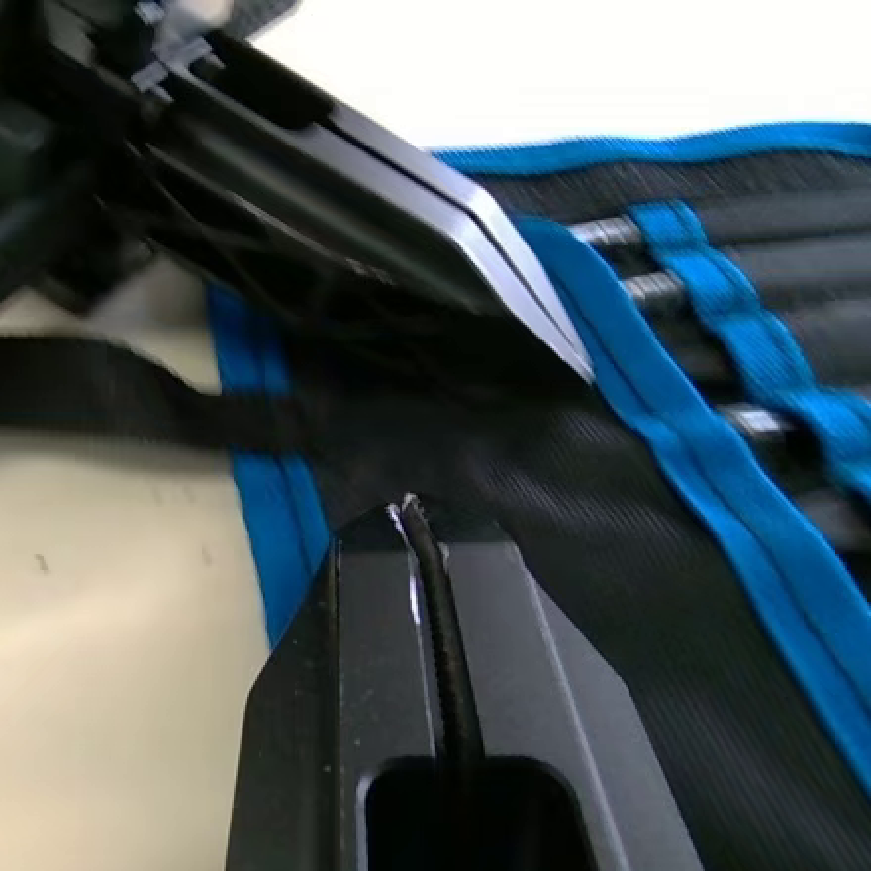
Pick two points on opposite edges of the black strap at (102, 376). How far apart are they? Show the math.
Actual size ≈ 1.5 cm
Opposite edges: (98, 433), (106, 342)
Apparent size = sqrt((106 - 98)^2 + (433 - 342)^2) = 91 px
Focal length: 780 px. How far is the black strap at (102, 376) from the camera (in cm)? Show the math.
Distance from the camera = focal length * actual size / apparent size = 780 * 1.5 / 91 = 12.9 cm
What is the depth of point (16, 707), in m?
0.09
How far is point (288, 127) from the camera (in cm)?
10.6
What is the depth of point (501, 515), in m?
0.11
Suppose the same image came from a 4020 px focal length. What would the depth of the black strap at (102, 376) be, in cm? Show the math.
Distance from the camera = focal length * actual size / apparent size = 4020 * 1.5 / 91 = 66.3 cm
